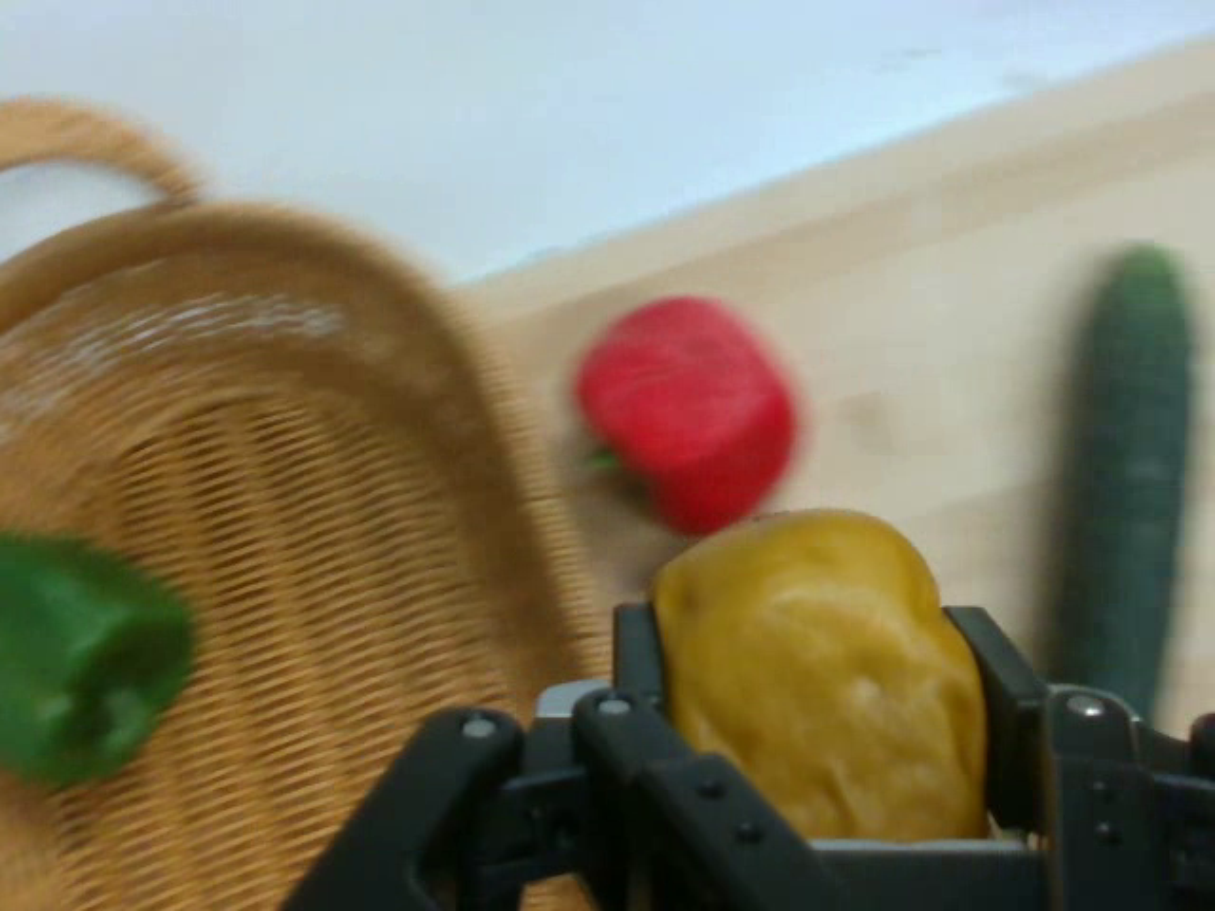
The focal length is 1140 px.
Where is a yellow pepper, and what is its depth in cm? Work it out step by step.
Location: (822, 669)
Endpoints: (671, 709), (975, 661)
Size in the image = sqrt((975 - 671)**2 + (709 - 661)**2) = 308 px
Real size ~ 4.1 cm
Distance from the camera = focal length * real size / size in the image = 1140 * 4.1 / 308 = 15.2 cm
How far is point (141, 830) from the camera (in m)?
0.40
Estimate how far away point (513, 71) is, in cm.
45.7
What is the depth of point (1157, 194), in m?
0.41
